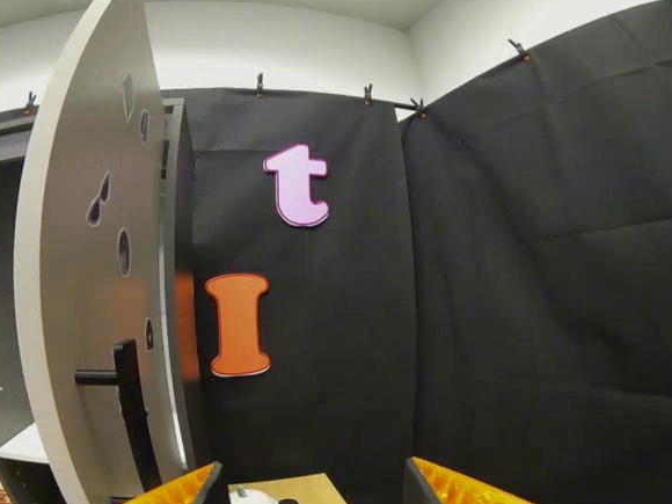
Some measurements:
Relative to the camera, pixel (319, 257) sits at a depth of 104.7 cm.
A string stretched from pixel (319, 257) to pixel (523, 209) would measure 57.1 cm.
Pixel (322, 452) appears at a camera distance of 95.9 cm.
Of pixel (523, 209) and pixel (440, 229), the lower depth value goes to pixel (523, 209).
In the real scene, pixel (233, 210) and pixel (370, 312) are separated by 51.4 cm, point to point.
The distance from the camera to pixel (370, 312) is 107.9 cm.
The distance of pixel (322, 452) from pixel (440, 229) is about 84.9 cm.
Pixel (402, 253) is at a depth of 115.2 cm.
